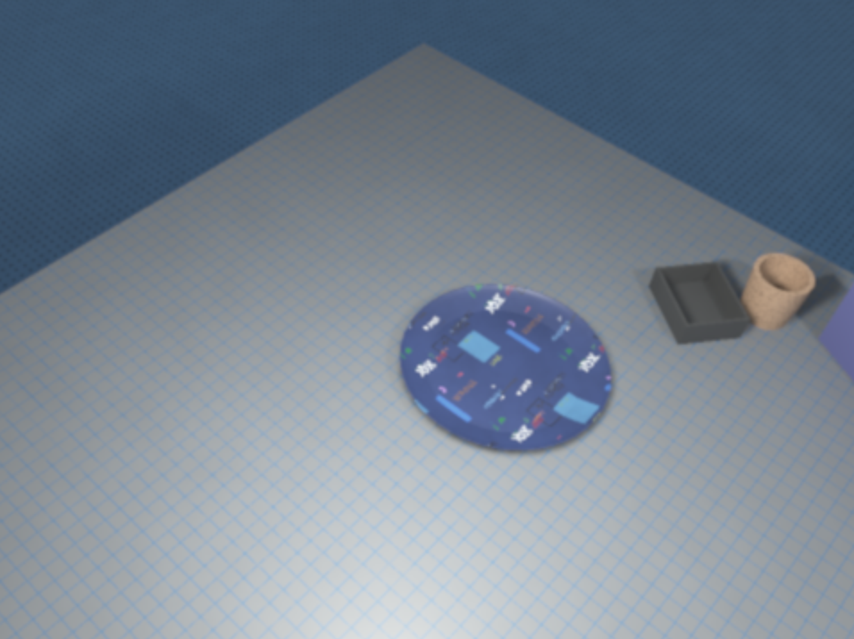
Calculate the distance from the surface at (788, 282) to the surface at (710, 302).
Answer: about 7.8 cm
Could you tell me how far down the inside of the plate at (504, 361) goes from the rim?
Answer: about 1.1 cm
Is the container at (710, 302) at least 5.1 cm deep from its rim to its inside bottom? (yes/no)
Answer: no
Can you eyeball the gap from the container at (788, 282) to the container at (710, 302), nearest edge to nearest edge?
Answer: about 1.2 cm
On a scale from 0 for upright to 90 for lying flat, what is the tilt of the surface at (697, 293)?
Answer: about 90 degrees
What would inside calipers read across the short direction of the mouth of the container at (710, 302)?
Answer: about 6.1 cm
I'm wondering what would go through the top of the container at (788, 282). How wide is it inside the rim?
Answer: about 4.8 cm
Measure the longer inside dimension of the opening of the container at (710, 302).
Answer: about 7.5 cm
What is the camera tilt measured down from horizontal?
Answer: about 48 degrees
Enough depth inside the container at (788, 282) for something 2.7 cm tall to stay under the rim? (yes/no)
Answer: yes
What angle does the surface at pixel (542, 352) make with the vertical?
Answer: about 90 degrees
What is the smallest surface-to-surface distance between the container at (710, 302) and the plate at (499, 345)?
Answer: about 8.2 cm
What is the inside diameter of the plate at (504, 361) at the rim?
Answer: about 19.9 cm
